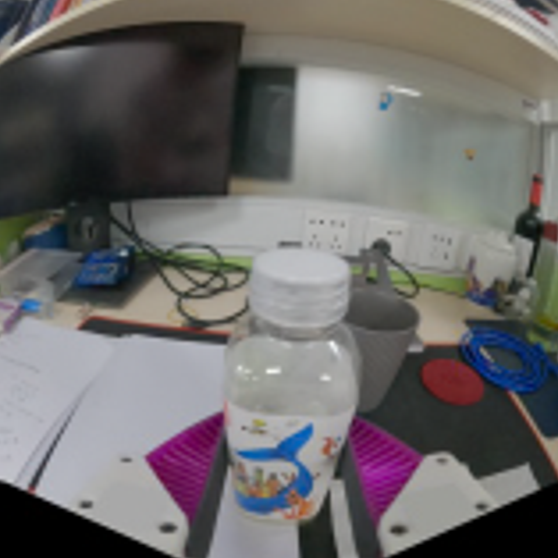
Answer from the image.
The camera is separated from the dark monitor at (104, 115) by 397 millimeters.
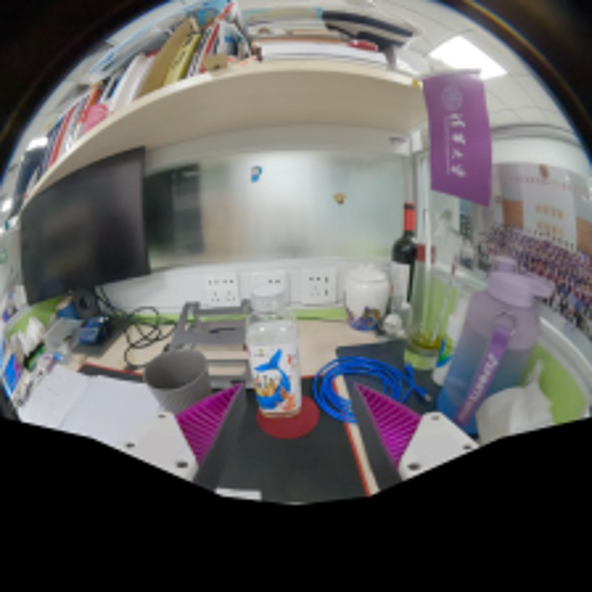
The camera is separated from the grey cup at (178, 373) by 269 millimeters.
